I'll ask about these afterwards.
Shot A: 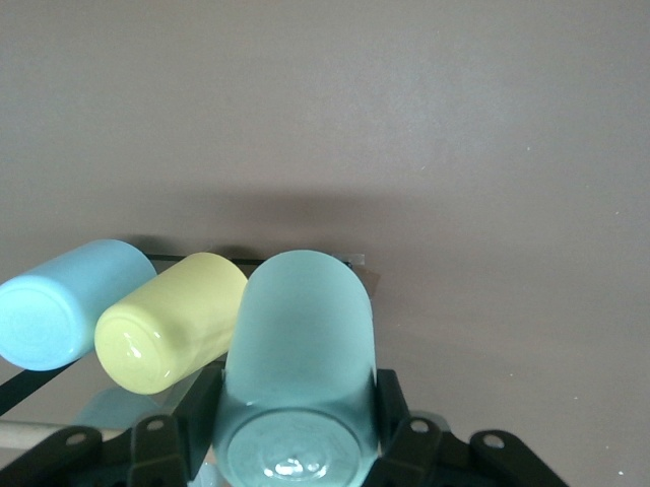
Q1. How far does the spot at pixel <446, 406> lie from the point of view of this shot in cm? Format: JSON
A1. {"answer_cm": 39.2}

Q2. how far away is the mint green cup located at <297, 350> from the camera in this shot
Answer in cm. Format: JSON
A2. {"answer_cm": 14.0}

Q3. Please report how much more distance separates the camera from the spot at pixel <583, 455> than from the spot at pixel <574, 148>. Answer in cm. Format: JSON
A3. {"answer_cm": 6.8}

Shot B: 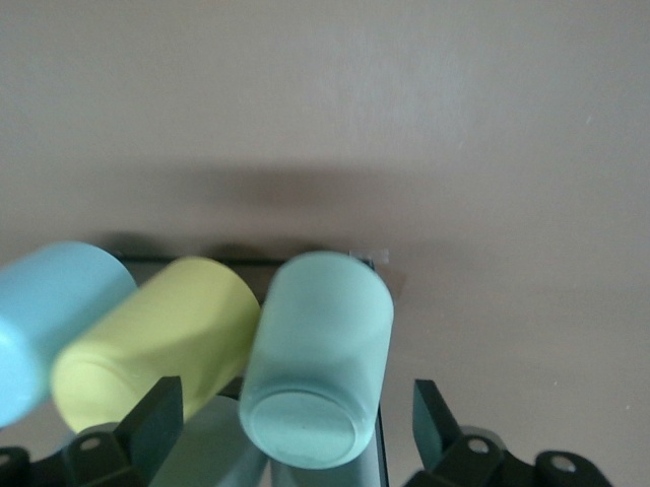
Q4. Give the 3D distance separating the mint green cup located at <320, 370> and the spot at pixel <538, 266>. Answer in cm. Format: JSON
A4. {"answer_cm": 22.1}

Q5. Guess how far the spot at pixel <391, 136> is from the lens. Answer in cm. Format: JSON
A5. {"answer_cm": 27.9}

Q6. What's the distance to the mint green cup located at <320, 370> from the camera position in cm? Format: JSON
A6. {"answer_cm": 16.1}

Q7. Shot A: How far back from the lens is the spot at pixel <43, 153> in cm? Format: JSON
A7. {"answer_cm": 36.0}

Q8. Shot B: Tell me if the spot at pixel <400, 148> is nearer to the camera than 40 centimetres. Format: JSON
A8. {"answer": true}

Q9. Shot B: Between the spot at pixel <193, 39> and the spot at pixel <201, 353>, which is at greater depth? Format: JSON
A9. {"answer": "spot at pixel <193, 39>"}

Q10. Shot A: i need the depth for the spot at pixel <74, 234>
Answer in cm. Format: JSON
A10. {"answer_cm": 37.6}

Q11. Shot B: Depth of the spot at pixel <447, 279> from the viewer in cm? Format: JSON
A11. {"answer_cm": 30.8}

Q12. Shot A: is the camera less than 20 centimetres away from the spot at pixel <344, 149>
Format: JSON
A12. {"answer": false}

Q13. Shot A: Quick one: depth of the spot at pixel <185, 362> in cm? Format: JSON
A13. {"answer_cm": 22.6}

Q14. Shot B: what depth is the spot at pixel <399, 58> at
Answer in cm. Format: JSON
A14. {"answer_cm": 26.5}

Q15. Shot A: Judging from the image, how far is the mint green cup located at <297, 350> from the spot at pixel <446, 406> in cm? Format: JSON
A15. {"answer_cm": 31.0}

